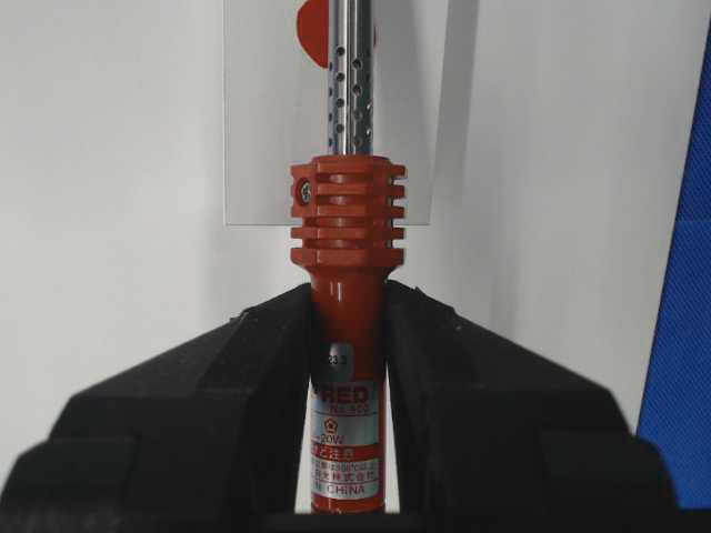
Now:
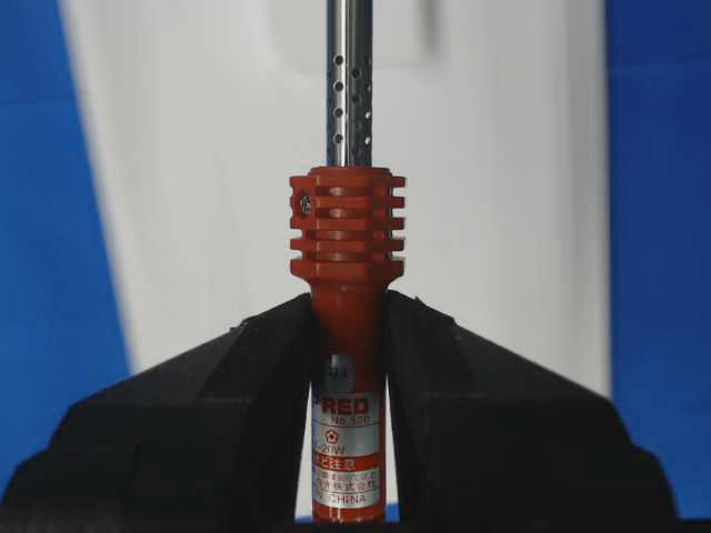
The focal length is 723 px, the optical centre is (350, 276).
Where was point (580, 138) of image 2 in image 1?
[643, 346]
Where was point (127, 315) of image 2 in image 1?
hidden
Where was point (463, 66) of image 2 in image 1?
[504, 248]
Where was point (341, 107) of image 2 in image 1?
moved
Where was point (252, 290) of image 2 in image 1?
hidden
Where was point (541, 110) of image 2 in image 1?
[599, 310]
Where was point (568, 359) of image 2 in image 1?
out of view
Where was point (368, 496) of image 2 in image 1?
moved
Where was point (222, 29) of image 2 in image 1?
[172, 178]
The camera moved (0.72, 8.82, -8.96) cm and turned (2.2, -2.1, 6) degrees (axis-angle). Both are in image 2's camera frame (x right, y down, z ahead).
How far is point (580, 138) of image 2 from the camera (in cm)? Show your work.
Match in image 1: (643, 346)
Lens distortion: small
Corrected for the turn = (643, 346) rotated by (-2.2, 2.1, -6) degrees = (683, 342)
Disparity in y = 342 - 138 = 204 px
Pixels from centre = 342 - 276 = 66 px
Depth = (focal length * move down - pixels from centre * move ahead) / disparity = (723 * 8.82 - 66 * (-8.96)) / 204 = (6376.86 - (-591.36)) / 204 = 6968.22 / 204 = 34.2 cm
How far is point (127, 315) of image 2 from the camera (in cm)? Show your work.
Match in image 1: hidden, so can't triangulate
Estimated depth: about 35.7 cm
